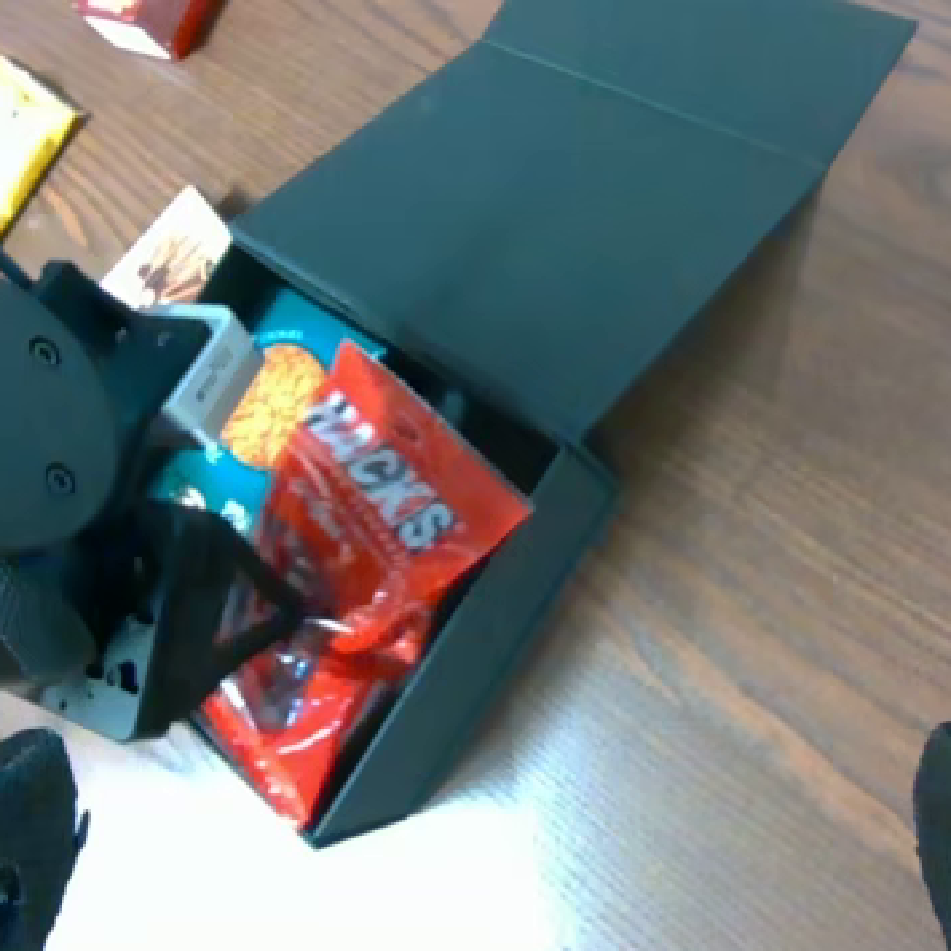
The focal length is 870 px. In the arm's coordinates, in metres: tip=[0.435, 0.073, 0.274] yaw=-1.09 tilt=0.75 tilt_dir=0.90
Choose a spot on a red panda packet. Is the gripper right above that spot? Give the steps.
Red panda packet: at (392, 507)
Spot straight below the gripper: (734, 721)
Error right in the image ≈ -0.110 m
Error up in the image ≈ 0.077 m
Image right, in the arm's axes = (cos(yaw), sin(yaw)) = (cos(-1.09), sin(-1.09)) = (0.462, -0.887)
Image up, in the arm's axes = (-sin(yaw), cos(yaw)) = (0.887, 0.462)
Move = error right * image right + error up * image up = -0.110 * (0.462, -0.887) + 0.077 * (0.887, 0.462) = (0.017, 0.133) m
New position = tip + move = (0.435, 0.073) + (0.017, 0.133) = (0.452, 0.206) m
Length of the move = sqrt(0.017^2 + 0.133^2) = 0.134 m
Lined up (within 0.02 m)? 0.134 >= 0.02, so no
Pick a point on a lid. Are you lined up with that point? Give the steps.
Lid: at (534, 215)
Spot straight below the gripper: (734, 721)
Error right in the image ≈ -0.067 m
Error up in the image ≈ 0.215 m
Image right, in the arm's axes = (cos(yaw), sin(yaw)) = (cos(-1.09), sin(-1.09)) = (0.462, -0.887)
Image up, in the arm's axes = (-sin(yaw), cos(yaw)) = (0.887, 0.462)
Move = error right * image right + error up * image up = -0.067 * (0.462, -0.887) + 0.215 * (0.887, 0.462) = (0.160, 0.159) m
New position = tip + move = (0.435, 0.073) + (0.160, 0.159) = (0.595, 0.232) m
Length of the move = sqrt(0.160^2 + 0.159^2) = 0.226 m
Lined up (within 0.02 m)? 0.226 >= 0.02, so no
